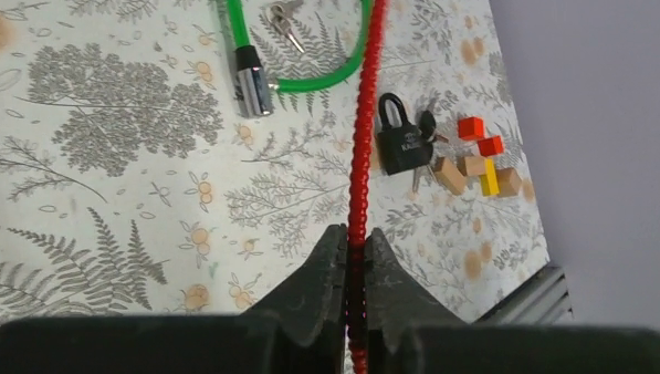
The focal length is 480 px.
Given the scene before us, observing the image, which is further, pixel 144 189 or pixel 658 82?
pixel 658 82

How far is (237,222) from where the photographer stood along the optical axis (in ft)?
1.253

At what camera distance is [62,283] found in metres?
0.296

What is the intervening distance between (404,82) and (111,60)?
0.330m

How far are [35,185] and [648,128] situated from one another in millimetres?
733

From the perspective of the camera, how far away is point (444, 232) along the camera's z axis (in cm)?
56.9

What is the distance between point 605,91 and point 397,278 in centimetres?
72.6

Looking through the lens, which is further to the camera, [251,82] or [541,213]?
[541,213]

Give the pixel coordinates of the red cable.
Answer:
(367,104)

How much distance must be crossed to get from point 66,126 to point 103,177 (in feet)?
0.126

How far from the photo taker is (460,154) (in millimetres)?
621

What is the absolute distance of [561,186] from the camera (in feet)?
2.480

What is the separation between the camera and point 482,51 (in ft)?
2.327

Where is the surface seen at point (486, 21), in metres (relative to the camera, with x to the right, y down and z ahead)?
(0.251, -0.264, 0.736)

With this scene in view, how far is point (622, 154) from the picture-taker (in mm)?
681

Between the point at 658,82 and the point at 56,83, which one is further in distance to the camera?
the point at 658,82

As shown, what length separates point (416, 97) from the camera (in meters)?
0.573

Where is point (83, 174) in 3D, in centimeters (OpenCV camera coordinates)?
(-15.7, -0.8, 31.3)
